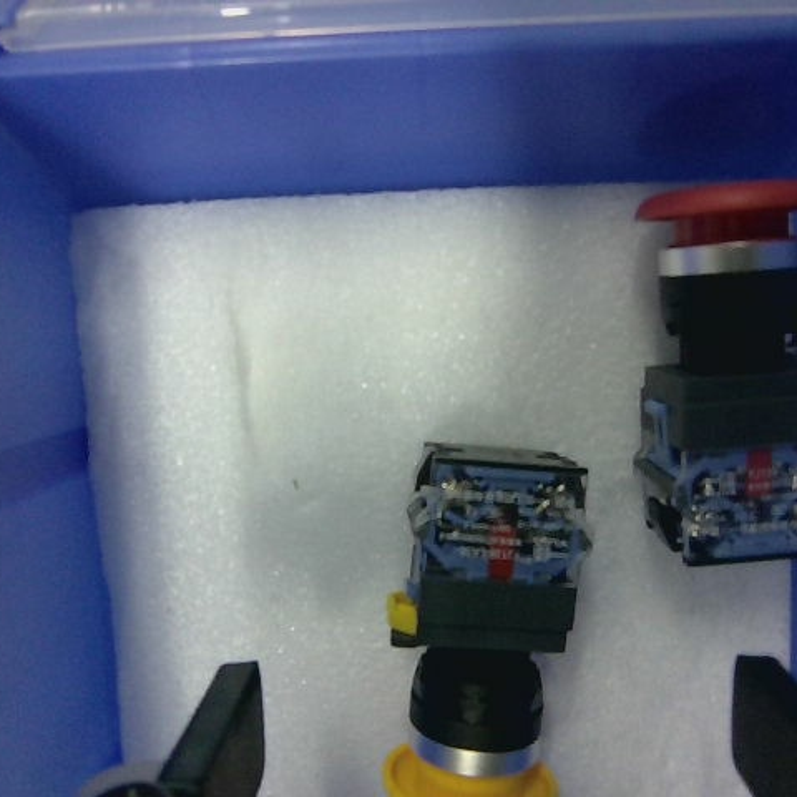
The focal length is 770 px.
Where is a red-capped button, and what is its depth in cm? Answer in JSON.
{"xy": [731, 211], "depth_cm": 15.7}
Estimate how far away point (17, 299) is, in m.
0.164
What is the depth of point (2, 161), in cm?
15.9
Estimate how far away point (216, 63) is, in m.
0.145
